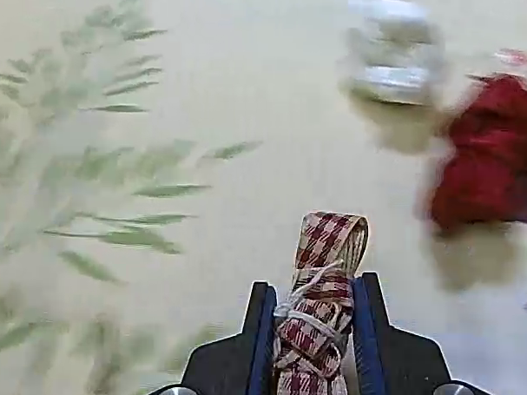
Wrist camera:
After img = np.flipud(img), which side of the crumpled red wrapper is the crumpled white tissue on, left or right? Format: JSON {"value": "left"}
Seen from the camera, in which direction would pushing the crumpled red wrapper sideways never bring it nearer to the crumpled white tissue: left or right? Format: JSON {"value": "right"}
